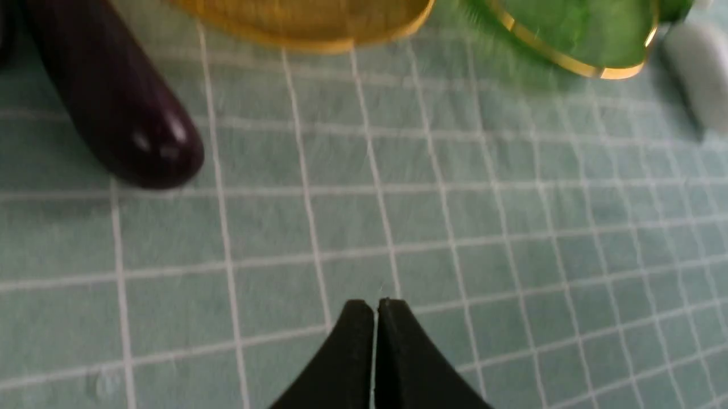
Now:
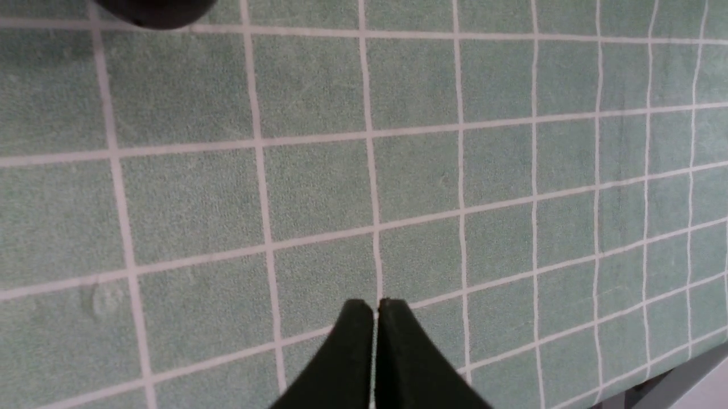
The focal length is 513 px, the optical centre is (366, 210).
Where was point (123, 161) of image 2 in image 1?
[126, 280]
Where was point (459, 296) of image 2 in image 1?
hidden
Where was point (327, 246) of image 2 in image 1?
[286, 346]
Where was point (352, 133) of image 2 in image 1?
[303, 255]
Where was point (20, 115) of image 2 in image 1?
[59, 249]
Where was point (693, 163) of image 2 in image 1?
[607, 273]
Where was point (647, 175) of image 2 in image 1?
[565, 282]
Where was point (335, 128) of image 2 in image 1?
[288, 252]
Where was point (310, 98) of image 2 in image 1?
[268, 231]
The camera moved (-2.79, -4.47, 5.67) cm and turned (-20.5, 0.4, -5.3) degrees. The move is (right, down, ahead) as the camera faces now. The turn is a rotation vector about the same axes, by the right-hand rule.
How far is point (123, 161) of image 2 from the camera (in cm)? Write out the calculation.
Match in image 1: (126, 280)
Lens distortion: small
Corrected for the turn = (126, 280) rotated by (20.5, -0.4, 5.3) degrees = (119, 71)
Disparity in y = 71 − 161 = -90 px
Pixels from centre = 71 − 210 = -139 px
Depth = (focal length × move down − pixels from centre × move ahead) ÷ disparity = (513 × (-4.47) − (-139) × 5.67) ÷ (-90) = (-2293.11 − (-788.13)) ÷ (-90) = -1504.98 ÷ (-90) = 16.7 cm
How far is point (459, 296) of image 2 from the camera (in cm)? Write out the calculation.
Match in image 1: hidden, so can't triangulate
Depth ≈ 24.4 cm
